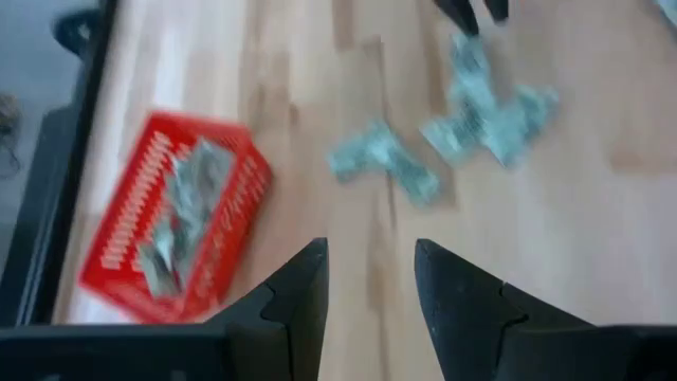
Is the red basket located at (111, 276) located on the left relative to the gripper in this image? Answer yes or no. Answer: Yes
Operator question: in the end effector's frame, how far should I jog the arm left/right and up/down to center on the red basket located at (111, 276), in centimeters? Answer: 19.9 centimeters to the left, then 10.4 centimeters down
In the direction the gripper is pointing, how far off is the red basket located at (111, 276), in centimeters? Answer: 14.1 centimeters
